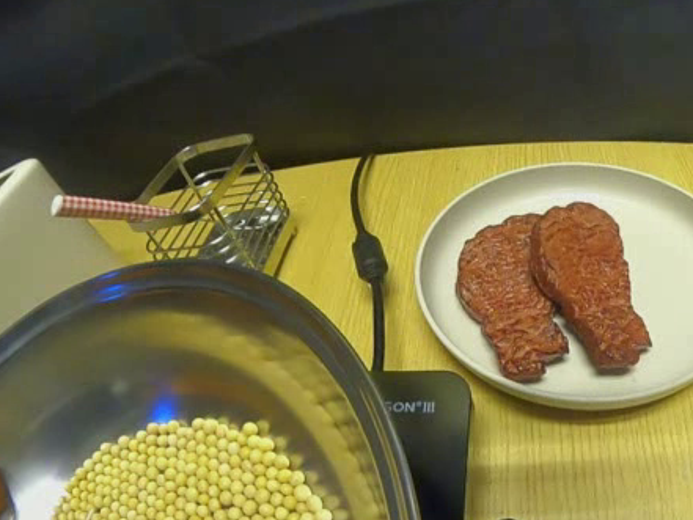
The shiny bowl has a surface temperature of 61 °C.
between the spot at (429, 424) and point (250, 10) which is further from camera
point (250, 10)
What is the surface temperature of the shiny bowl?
61 °C
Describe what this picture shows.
A wooden table holds a shiny metal bowl of small round yellowish beans, a wire basket, a black device with a cable, and a pale plate with two reddish-brown pieces that look like meat.
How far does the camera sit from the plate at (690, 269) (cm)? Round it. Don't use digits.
twenty-six centimetres
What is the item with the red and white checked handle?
It is a small metal wire basket, like one used for frying or serving food.
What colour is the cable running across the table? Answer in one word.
Black
